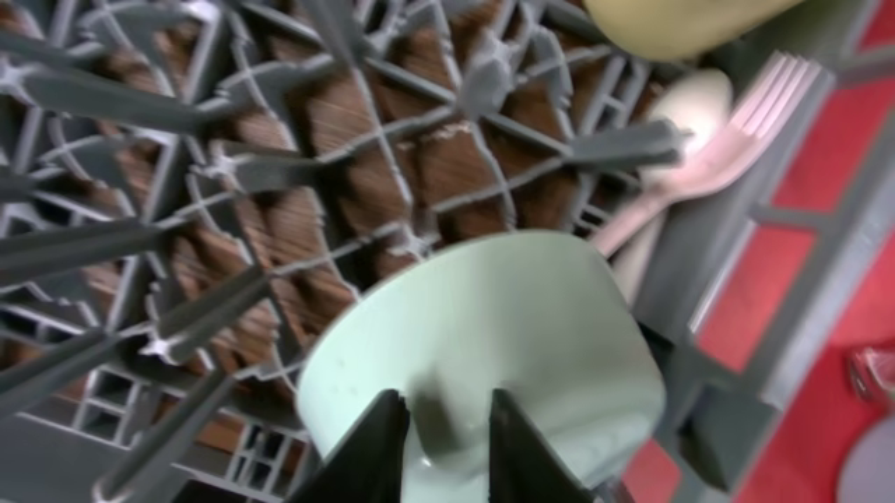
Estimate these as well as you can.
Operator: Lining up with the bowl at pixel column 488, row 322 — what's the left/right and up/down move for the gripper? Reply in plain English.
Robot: Approximately 0.010 metres to the right and 0.011 metres up.
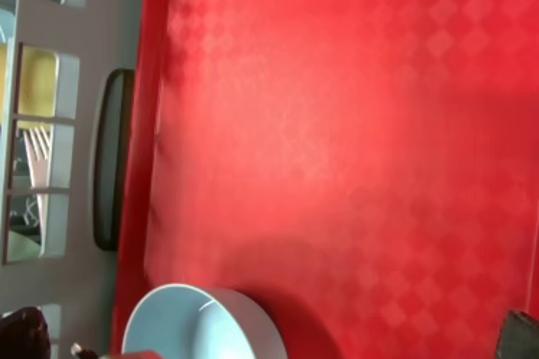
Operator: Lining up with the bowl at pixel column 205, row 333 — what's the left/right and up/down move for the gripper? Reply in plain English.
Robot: Approximately 0.048 metres to the left and 0.174 metres down.
